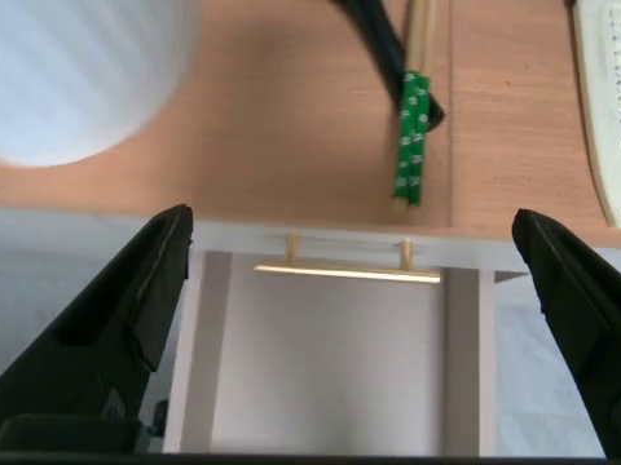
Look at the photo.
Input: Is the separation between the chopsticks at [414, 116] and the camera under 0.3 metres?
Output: yes
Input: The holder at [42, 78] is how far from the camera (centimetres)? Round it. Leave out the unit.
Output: 18
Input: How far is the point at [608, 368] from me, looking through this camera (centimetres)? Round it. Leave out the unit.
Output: 8
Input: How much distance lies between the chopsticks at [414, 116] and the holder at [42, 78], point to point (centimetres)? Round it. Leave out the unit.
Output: 18
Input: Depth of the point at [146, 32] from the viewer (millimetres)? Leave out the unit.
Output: 200
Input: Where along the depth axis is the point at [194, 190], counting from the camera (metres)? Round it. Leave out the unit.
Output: 0.25
